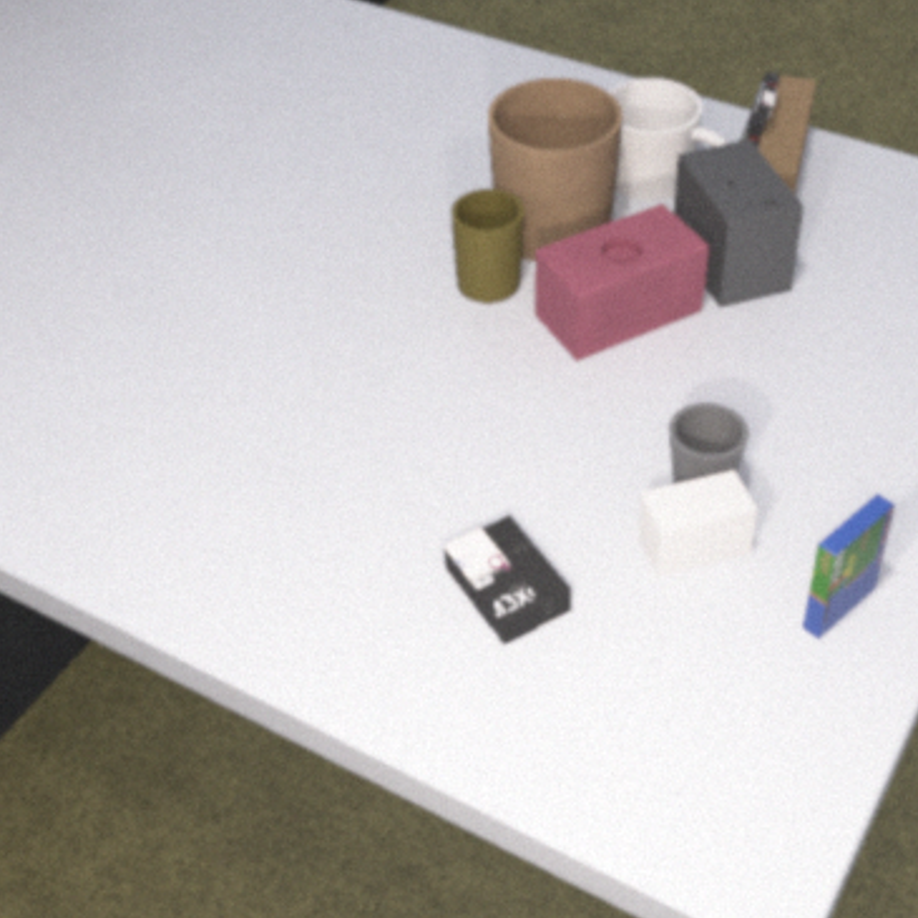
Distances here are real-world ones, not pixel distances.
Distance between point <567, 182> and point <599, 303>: 4 inches
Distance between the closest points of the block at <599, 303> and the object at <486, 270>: 1 inch
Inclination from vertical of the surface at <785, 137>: 90 degrees
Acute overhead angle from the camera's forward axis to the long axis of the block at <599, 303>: 63 degrees
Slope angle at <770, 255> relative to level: 90 degrees
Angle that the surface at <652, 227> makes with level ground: 0 degrees
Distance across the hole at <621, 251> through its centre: 1 inch
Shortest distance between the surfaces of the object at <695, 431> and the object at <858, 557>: 3 inches
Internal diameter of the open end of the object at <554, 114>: 3 inches
